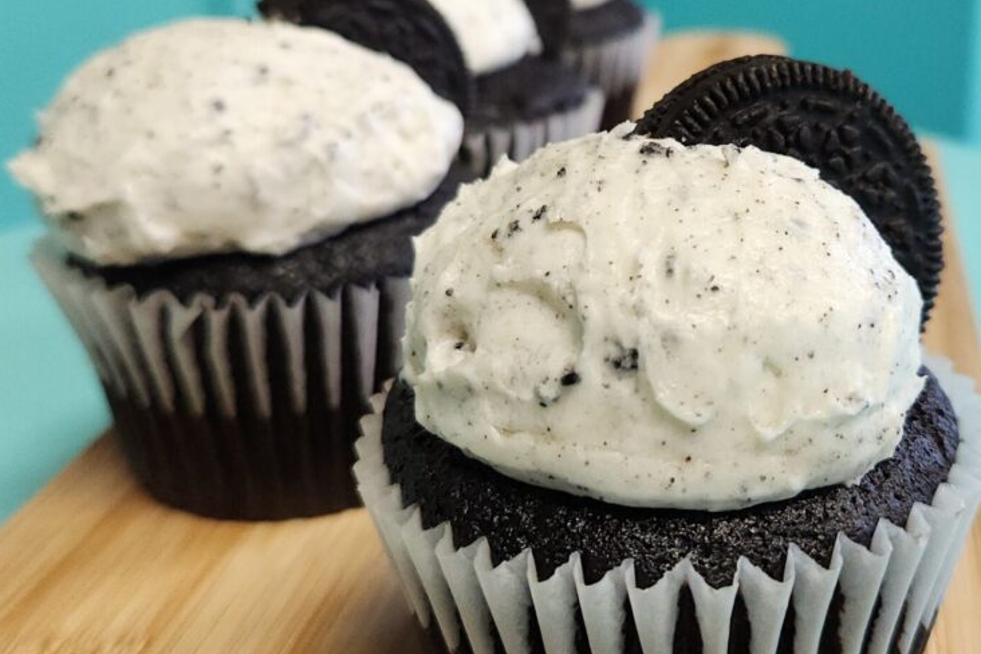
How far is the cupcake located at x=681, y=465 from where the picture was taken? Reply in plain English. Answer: About 23 centimetres.
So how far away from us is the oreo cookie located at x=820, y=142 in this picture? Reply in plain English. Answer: It's about 26 centimetres away.
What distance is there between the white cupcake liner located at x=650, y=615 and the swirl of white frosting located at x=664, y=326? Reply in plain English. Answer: Looks like 3 centimetres.
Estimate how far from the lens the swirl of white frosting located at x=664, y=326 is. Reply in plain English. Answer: The swirl of white frosting located at x=664, y=326 sits about 23 centimetres away.
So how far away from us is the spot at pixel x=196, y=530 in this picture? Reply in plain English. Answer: The spot at pixel x=196, y=530 sits about 31 centimetres away.
